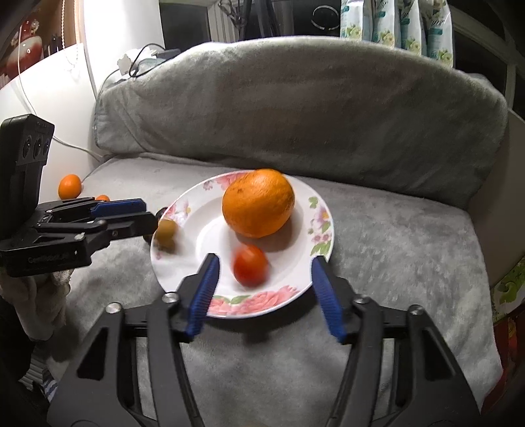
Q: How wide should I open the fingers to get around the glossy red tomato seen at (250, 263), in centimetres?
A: 3.0cm
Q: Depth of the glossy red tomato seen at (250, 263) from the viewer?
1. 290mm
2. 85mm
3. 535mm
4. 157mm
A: 4.
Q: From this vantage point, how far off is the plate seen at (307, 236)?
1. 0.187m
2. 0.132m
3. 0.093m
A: 1.
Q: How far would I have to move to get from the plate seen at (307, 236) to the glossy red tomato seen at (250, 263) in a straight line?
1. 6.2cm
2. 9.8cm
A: 1.
